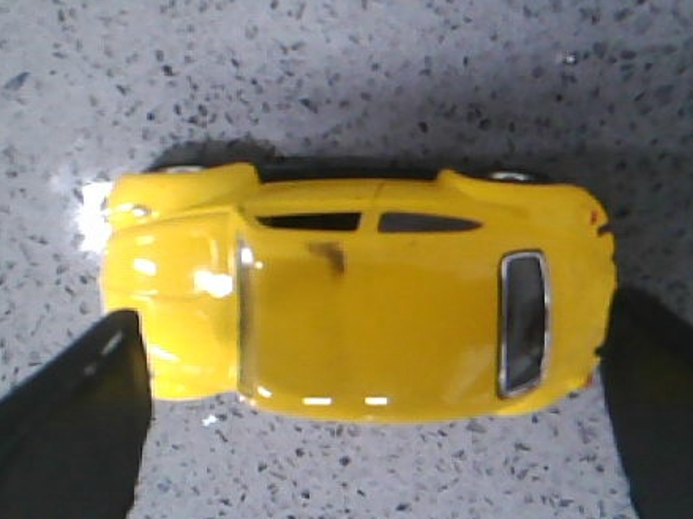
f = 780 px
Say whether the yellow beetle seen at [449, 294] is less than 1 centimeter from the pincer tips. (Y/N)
N
